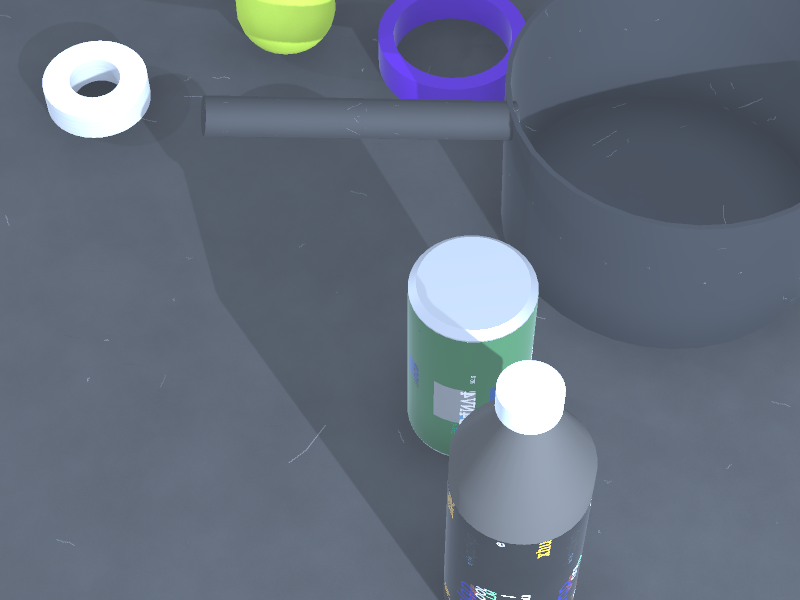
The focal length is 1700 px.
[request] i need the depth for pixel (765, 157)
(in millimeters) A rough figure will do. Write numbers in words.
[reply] one thousand fifty-four millimetres
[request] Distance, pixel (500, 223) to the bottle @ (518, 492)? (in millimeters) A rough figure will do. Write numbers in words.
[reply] three hundred eight millimetres
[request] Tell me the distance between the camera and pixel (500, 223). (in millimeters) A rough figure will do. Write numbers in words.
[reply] one thousand twenty-nine millimetres
